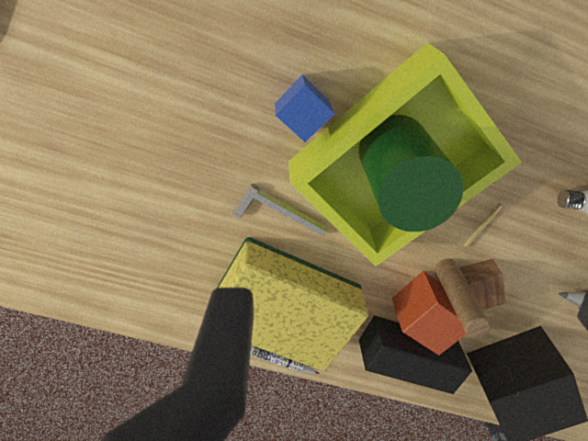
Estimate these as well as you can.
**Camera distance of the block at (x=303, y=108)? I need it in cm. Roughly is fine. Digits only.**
30

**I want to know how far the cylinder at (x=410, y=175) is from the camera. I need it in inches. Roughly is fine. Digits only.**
11

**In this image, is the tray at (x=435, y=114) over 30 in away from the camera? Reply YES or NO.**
NO

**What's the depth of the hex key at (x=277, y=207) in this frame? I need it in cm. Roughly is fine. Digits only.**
36

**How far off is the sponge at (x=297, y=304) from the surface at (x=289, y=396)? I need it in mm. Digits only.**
1500

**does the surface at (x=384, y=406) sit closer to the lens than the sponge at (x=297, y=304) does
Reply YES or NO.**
NO

